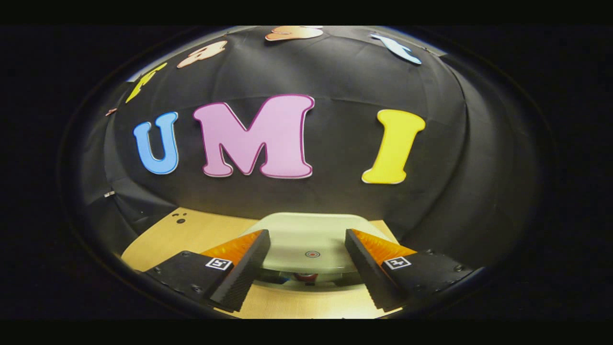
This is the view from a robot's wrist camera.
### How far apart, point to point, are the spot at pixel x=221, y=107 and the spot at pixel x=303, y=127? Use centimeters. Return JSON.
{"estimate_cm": 25.6}

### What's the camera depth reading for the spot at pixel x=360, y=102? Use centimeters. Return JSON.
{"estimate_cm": 34.7}

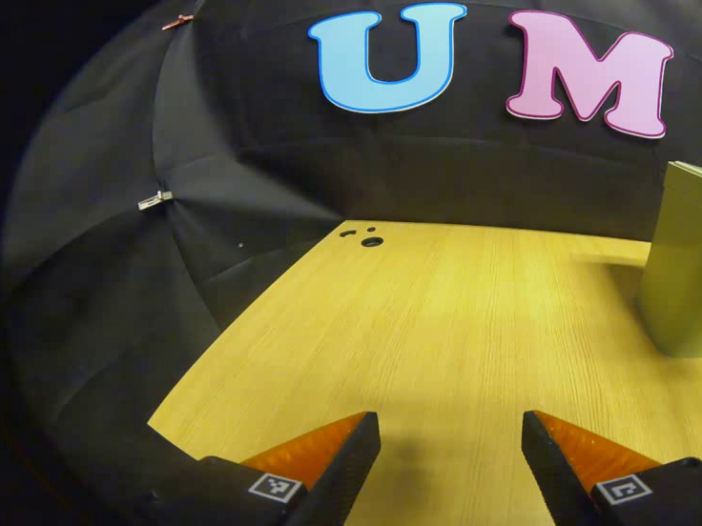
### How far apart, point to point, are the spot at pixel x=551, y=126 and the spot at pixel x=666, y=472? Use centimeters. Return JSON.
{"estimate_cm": 66.0}

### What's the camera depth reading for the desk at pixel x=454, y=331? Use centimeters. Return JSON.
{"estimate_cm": 41.7}

